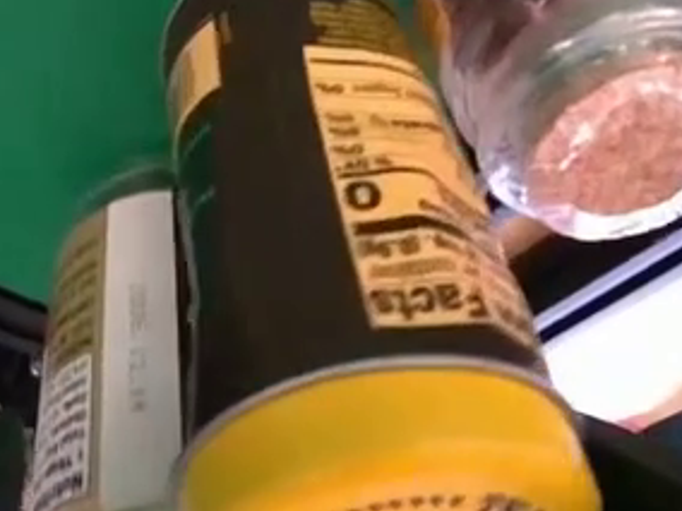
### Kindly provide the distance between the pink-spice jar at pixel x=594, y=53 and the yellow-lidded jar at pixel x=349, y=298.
5.2cm

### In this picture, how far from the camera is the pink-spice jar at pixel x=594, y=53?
11.6cm

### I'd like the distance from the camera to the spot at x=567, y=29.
11.8cm

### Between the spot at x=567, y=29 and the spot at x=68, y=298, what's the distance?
10.2cm

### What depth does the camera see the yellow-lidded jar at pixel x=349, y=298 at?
9.4cm

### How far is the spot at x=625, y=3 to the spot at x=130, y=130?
9.9cm

